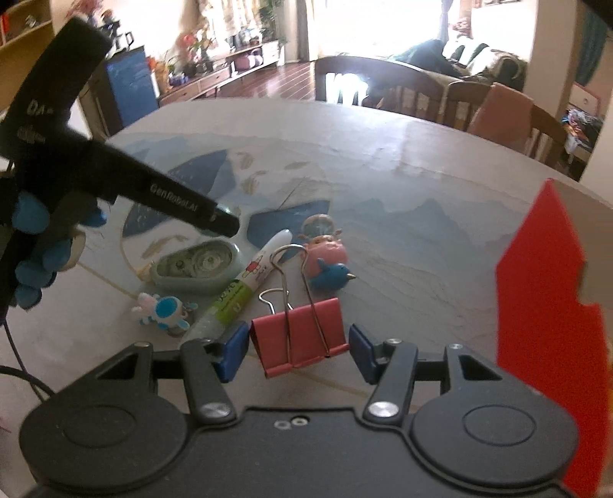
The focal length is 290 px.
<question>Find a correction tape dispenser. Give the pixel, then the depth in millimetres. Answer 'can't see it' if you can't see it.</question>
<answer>x=197, y=266, 224 mm</answer>
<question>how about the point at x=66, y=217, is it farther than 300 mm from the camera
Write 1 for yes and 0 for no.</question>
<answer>0</answer>
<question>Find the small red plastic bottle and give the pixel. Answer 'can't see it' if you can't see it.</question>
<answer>can't see it</answer>
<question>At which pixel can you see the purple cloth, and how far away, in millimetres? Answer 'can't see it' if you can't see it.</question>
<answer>can't see it</answer>
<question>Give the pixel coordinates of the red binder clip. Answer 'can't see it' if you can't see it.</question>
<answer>x=302, y=343</answer>
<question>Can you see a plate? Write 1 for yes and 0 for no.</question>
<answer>0</answer>
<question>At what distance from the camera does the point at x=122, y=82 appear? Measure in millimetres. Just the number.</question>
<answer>1510</answer>
